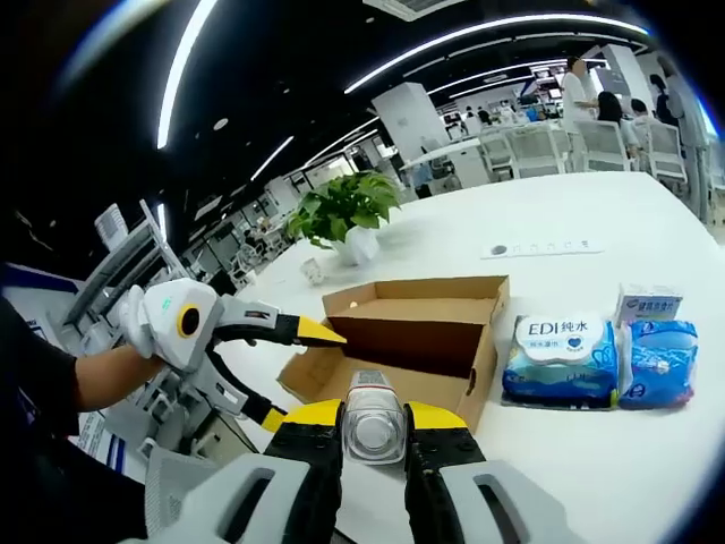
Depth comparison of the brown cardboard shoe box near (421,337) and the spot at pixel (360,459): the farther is the brown cardboard shoe box near (421,337).
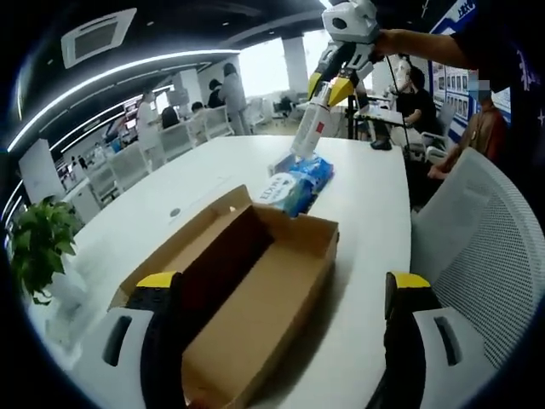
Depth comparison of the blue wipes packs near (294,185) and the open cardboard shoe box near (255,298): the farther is the blue wipes packs.
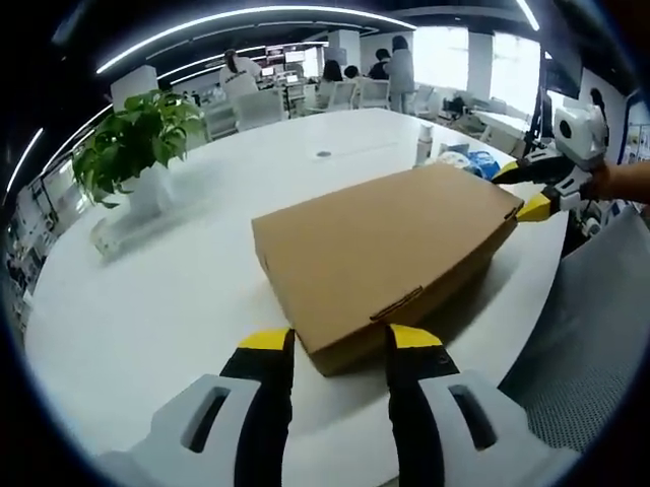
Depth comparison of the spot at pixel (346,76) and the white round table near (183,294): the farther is the spot at pixel (346,76).
